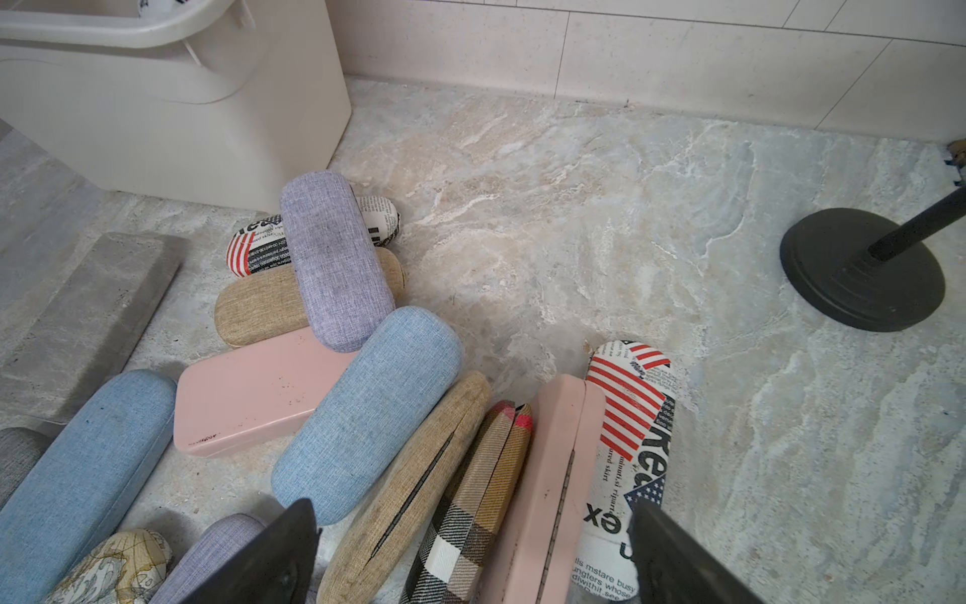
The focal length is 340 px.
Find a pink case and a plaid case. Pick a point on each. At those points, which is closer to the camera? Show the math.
Pink case: at (249, 393), depth ≈ 26.0 cm
Plaid case: at (461, 533), depth ≈ 18.8 cm
Depths: 18.8 < 26.0
Closer to the camera: plaid case
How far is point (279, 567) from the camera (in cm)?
7.2
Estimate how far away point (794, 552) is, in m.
0.226
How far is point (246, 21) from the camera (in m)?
0.250
